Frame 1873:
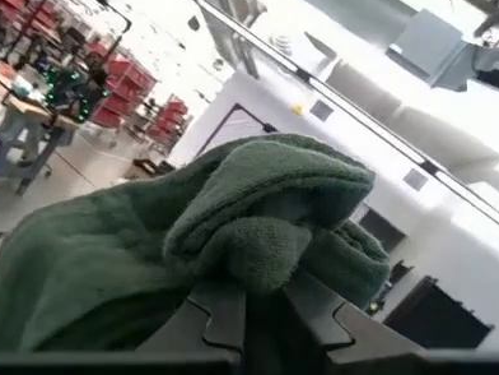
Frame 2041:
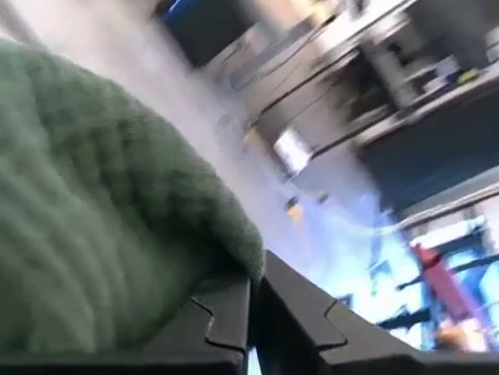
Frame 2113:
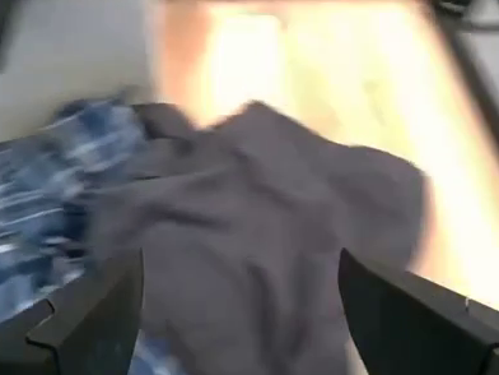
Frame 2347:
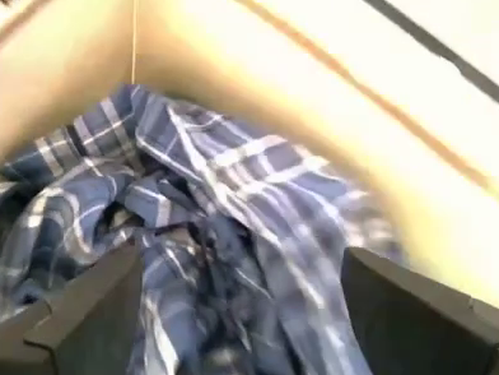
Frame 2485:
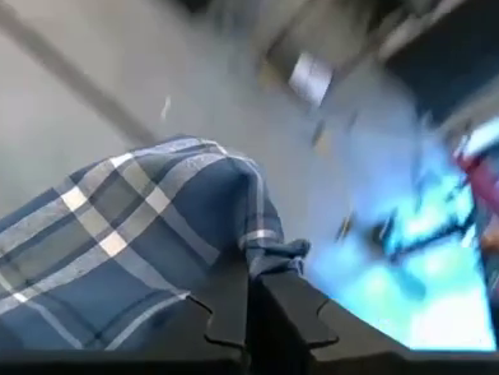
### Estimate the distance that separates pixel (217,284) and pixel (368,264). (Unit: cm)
288.9

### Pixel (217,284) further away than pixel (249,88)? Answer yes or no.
no

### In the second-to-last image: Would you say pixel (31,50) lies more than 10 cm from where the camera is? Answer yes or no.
yes

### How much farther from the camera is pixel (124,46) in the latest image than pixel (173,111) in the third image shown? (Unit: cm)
170.9

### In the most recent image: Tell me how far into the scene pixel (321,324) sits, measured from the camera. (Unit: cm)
6.6

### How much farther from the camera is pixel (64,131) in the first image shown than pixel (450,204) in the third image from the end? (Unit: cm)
276.2

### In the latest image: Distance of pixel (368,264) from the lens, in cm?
281.3

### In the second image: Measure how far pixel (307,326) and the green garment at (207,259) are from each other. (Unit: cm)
3.4

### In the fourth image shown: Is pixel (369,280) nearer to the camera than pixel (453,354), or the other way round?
pixel (453,354)

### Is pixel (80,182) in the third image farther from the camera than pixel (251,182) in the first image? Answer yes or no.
yes

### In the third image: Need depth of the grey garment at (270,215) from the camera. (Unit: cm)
32.6

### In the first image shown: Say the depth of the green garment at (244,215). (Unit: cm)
9.0

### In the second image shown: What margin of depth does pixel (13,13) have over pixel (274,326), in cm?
154.8

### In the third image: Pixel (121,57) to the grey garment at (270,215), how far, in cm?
20.4

